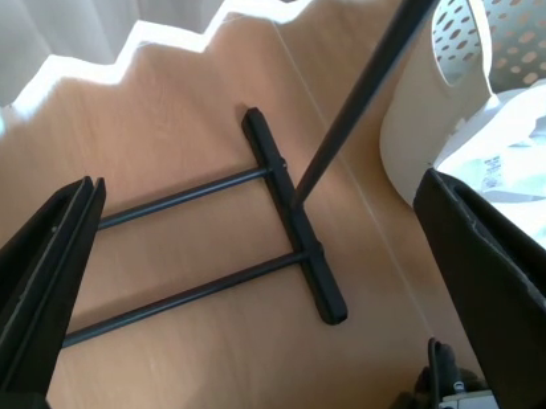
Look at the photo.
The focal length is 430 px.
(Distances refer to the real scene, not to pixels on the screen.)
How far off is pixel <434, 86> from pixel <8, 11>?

0.637 meters

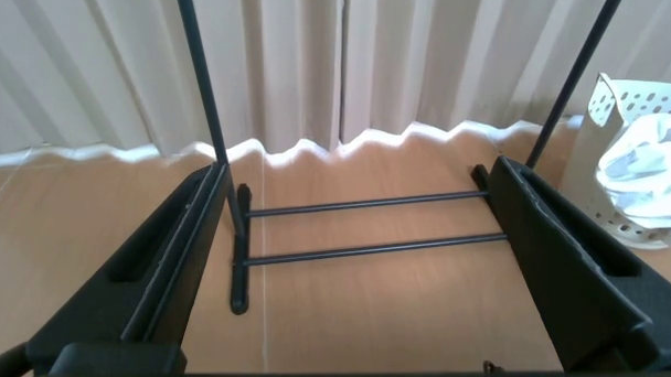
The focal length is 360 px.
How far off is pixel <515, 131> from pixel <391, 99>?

0.544 meters

